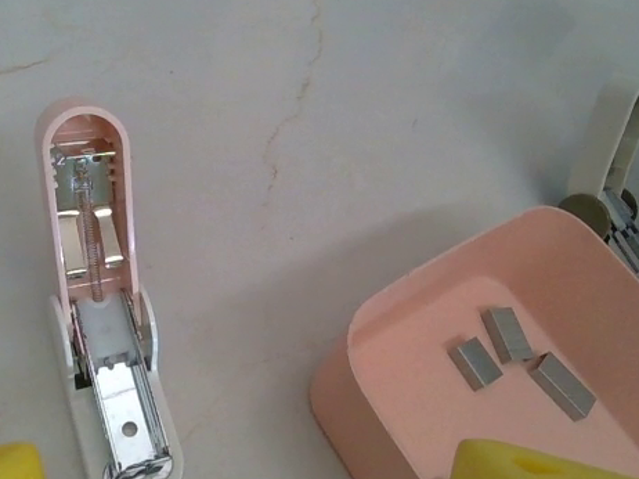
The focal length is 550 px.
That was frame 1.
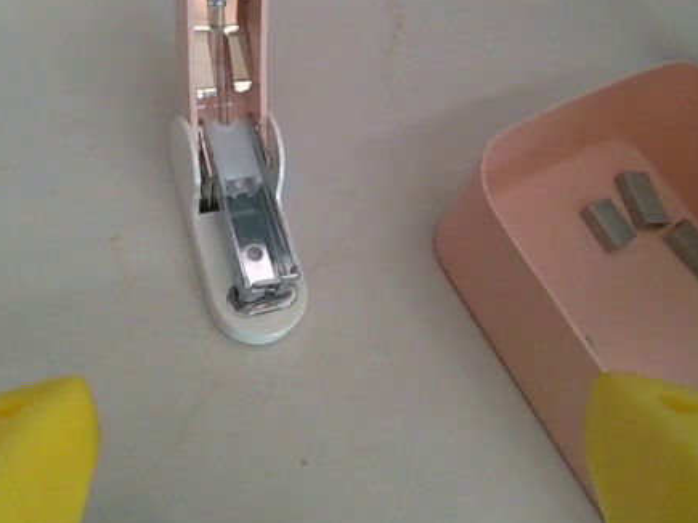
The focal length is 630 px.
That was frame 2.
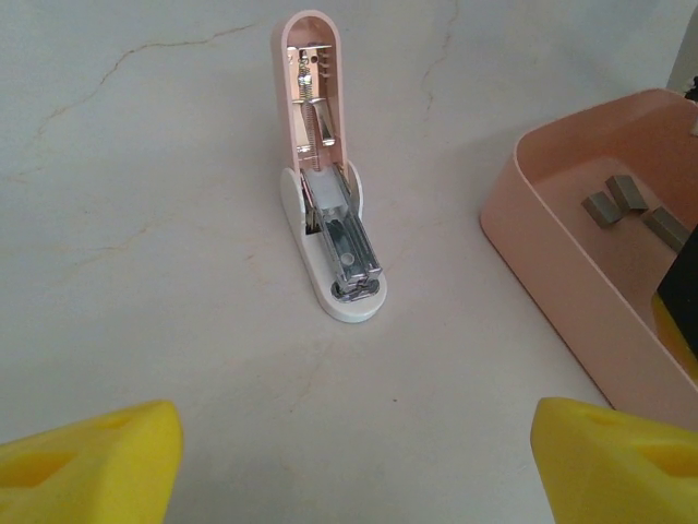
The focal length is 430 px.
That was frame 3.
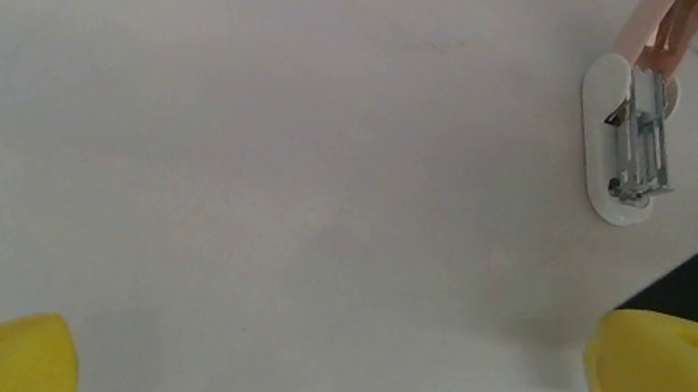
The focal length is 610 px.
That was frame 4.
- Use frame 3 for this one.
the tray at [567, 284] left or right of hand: right
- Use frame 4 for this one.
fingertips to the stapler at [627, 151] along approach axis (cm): 13.6
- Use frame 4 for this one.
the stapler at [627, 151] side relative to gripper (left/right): right
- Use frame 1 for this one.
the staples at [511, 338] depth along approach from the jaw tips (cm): 11.5
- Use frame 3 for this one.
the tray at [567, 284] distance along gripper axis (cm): 7.7
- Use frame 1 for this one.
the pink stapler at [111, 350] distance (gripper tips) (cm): 7.3
